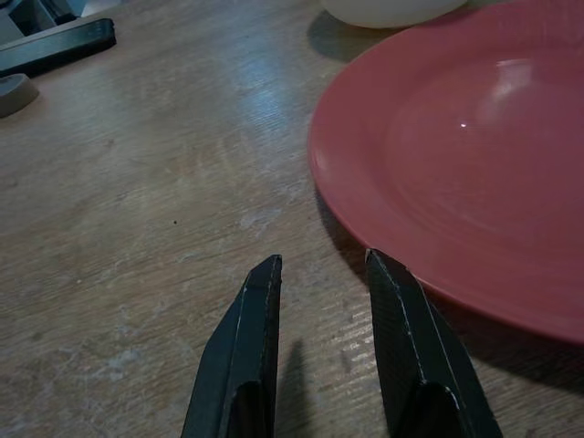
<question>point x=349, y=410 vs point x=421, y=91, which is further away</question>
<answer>Point x=421, y=91.</answer>
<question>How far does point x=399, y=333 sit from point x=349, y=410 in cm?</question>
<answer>5.3 centimetres.</answer>
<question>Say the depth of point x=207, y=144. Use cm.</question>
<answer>24.4 centimetres.</answer>
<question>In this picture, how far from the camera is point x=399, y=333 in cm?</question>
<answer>7.8 centimetres.</answer>
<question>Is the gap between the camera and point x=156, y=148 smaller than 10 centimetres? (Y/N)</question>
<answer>N.</answer>
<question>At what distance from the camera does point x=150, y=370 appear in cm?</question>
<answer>14.4 centimetres.</answer>
